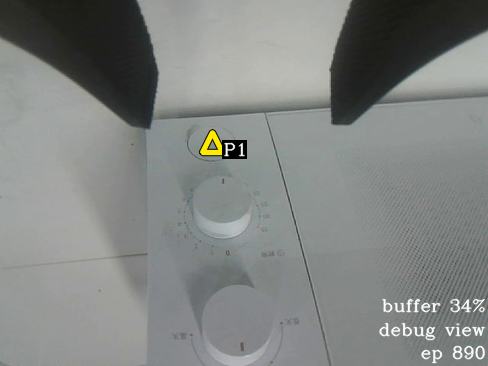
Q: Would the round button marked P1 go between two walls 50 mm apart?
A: Yes.
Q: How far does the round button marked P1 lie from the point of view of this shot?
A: 282 mm.
